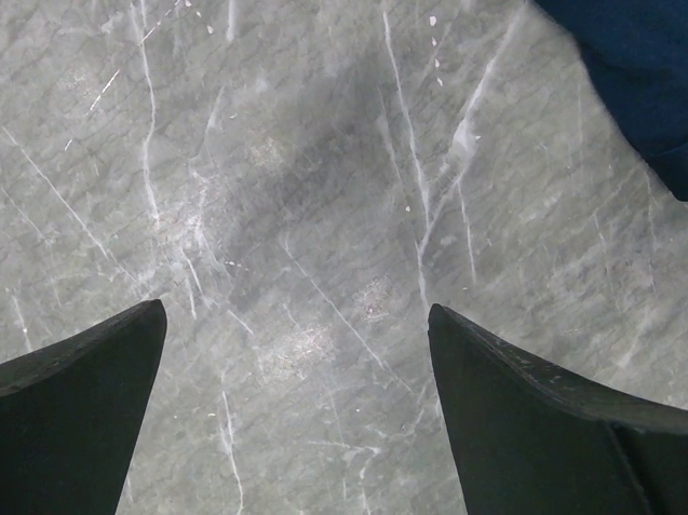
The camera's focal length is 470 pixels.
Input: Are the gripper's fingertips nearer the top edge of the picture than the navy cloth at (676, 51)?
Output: No.
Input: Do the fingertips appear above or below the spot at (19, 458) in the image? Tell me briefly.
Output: In the image, the fingertips are above the spot at (19, 458).
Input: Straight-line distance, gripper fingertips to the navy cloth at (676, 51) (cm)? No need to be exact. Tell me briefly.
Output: 23 cm in a straight line.
